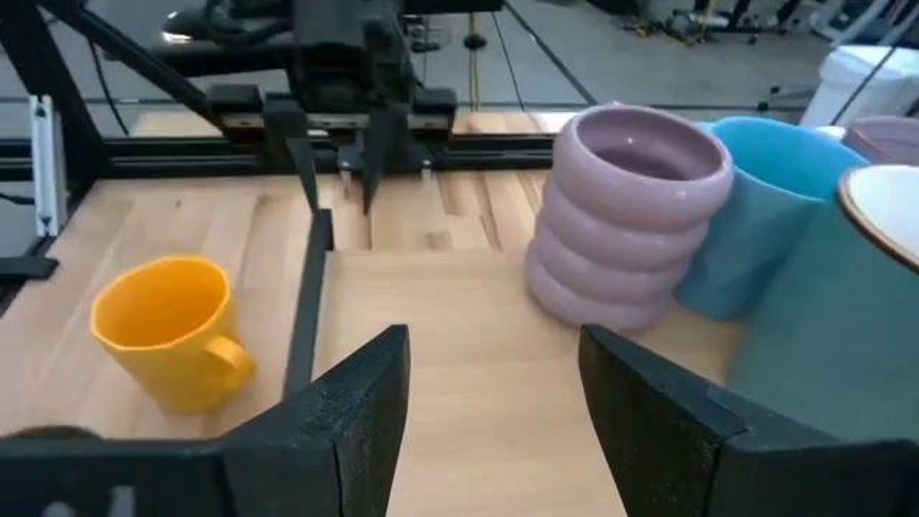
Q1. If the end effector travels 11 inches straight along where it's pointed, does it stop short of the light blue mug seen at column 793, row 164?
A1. no

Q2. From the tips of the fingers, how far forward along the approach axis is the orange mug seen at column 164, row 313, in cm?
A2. around 22.3 centimeters

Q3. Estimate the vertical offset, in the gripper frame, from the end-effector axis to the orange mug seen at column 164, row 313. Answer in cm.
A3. 10.8 centimeters down

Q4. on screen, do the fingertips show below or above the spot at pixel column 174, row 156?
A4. below

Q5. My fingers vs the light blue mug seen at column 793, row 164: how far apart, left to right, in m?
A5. 0.188 meters to the right

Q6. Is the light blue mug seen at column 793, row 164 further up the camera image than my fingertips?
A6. yes

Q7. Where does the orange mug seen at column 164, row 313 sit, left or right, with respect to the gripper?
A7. left

